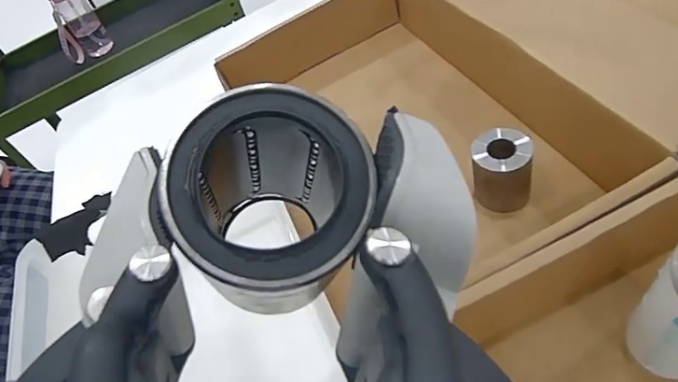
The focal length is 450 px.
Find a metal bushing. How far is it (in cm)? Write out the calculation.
Location: (501, 155)
Opposite edges: (502, 128), (502, 212)
Apparent span = 212 - 128 = 84 px
Physical span ~ 6.0 cm
Depth = focal length * physical span / apparent span = 450 * 6.0 / 84 = 32.1 cm
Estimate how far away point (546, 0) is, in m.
0.401
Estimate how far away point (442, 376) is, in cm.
6.8
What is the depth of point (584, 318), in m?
0.255
